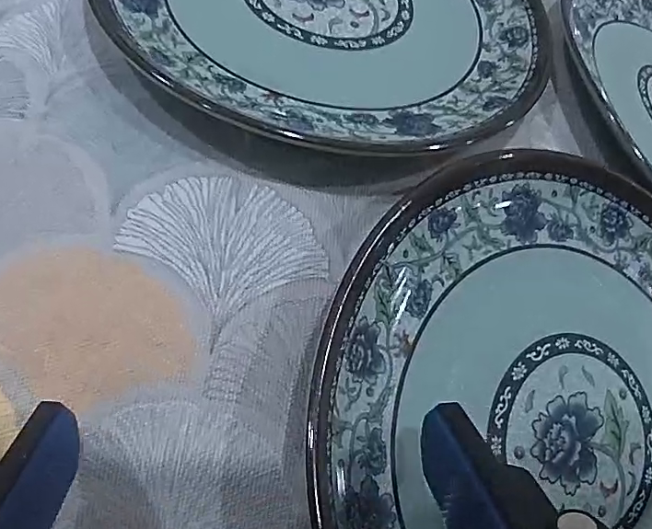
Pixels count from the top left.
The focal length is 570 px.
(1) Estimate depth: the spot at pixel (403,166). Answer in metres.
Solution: 0.171 meters
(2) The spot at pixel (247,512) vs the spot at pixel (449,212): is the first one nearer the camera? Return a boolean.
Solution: True
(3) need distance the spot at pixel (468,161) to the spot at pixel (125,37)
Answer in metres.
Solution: 0.107 meters
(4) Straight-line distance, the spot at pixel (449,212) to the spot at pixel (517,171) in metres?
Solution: 0.030 meters
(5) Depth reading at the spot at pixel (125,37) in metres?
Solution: 0.152 meters
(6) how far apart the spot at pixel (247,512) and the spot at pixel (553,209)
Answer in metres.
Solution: 0.127 meters
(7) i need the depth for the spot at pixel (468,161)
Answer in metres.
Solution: 0.155 meters
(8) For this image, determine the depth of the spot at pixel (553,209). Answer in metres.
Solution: 0.171 meters
